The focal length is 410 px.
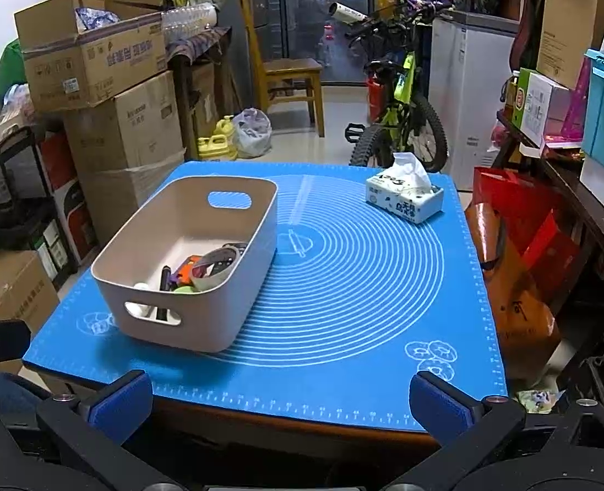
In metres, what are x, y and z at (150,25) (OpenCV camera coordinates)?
(-0.523, -0.787, 1.233)

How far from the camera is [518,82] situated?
1195 millimetres

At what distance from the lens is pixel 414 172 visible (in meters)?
0.782

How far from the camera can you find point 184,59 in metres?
1.421

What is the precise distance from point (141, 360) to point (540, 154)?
1.148m

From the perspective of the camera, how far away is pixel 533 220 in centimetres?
119.8

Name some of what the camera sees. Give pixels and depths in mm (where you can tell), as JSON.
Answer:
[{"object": "tissue box", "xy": [405, 199], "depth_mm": 756}, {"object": "tape", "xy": [219, 261]}]

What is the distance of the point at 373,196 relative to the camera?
0.815 meters

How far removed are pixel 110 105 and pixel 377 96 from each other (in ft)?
5.481

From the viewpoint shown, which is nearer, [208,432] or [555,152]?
[208,432]

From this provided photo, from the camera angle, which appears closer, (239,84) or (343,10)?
(343,10)

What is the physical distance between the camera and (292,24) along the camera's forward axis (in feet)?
10.170

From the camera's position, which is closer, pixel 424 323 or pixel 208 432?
pixel 208 432

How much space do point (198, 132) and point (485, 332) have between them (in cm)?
168.6

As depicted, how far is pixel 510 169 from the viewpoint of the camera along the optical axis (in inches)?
55.49

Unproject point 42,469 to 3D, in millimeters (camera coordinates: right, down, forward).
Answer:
(-43, 36, 51)

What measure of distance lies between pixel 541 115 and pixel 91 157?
1465 mm

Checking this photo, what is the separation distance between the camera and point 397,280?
0.633 metres
